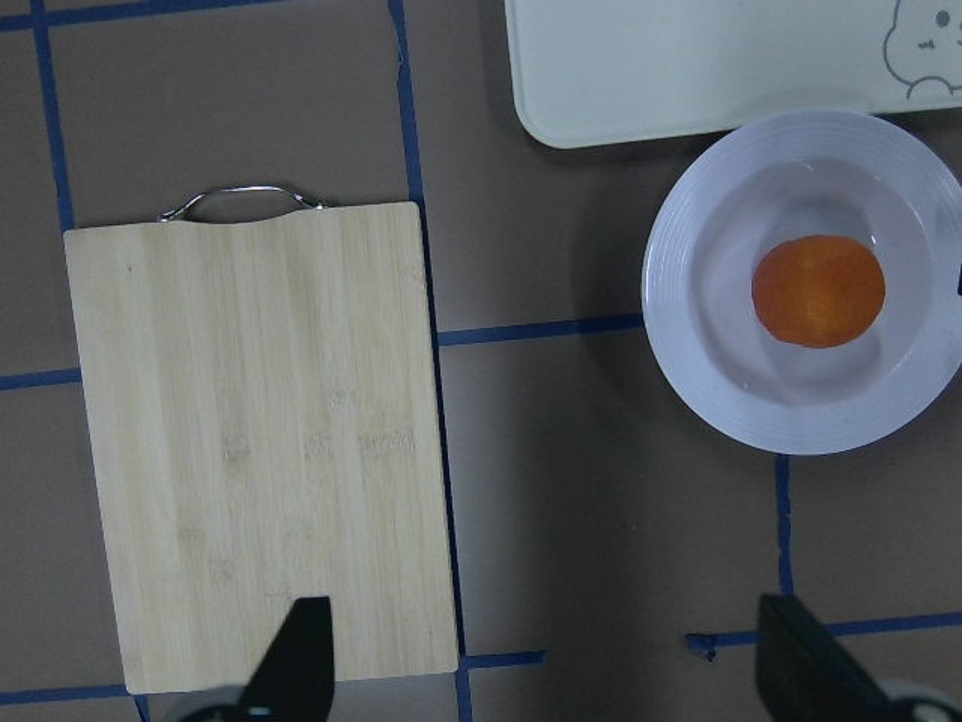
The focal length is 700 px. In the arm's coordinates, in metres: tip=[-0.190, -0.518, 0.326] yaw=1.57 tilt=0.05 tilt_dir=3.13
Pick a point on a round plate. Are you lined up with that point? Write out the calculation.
Round plate: pixel (789, 176)
Going straight down, the gripper lands at: (506, 415)
Error right in the image ≈ 0.187 m
Error up in the image ≈ 0.158 m
Image right, in the arm's axes = (cos(yaw), sin(yaw)) = (cos(1.57), sin(1.57)) = (0.001, 1.000)
Image up, in the arm's axes = (-sin(yaw), cos(yaw)) = (-1.000, 0.001)
Move = error right × image right + error up × image up = 0.187 × (0.001, 1.000) + 0.158 × (-1.000, 0.001) = (-0.158, 0.187) m
New position = tip + move = (-0.190, -0.518) + (-0.158, 0.187) = (-0.348, -0.331) m
Distance to move = √((-0.158)² + 0.187²) = 0.245 m
Lined up (within 0.02 m)? 0.245 ≥ 0.02, so no
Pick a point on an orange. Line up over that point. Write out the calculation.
Orange: pixel (816, 285)
Going straight down, the gripper lands at: (506, 415)
Error right in the image ≈ 0.183 m
Error up in the image ≈ 0.085 m
Image right, in the arm's axes = (cos(yaw), sin(yaw)) = (cos(1.57), sin(1.57)) = (0.001, 1.000)
Image up, in the arm's axes = (-sin(yaw), cos(yaw)) = (-1.000, 0.001)
Move = error right × image right + error up × image up = 0.183 × (0.001, 1.000) + 0.085 × (-1.000, 0.001) = (-0.085, 0.183) m
New position = tip + move = (-0.190, -0.518) + (-0.085, 0.183) = (-0.275, -0.335) m
Distance to move = √((-0.085)² + 0.183²) = 0.202 m
Lined up before moving (within 0.02 m)? 0.202 ≥ 0.02, so no
